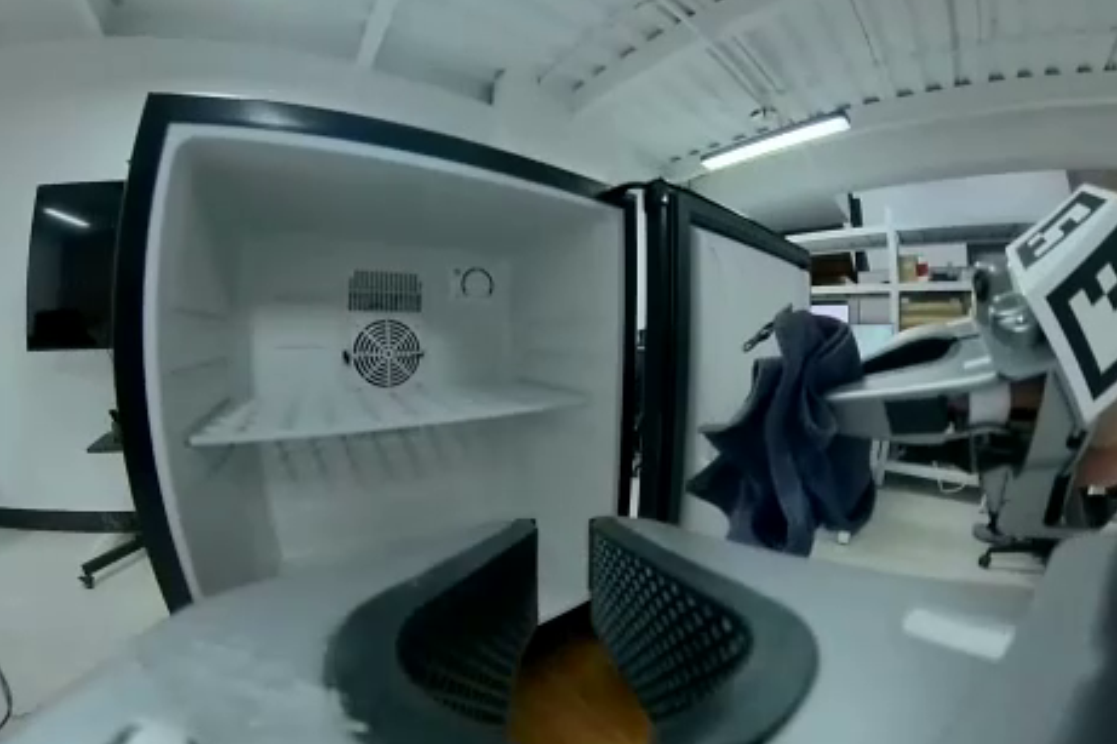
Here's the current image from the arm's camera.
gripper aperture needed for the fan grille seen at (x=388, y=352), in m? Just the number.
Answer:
0.081
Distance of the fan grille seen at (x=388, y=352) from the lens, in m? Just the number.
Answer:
0.414
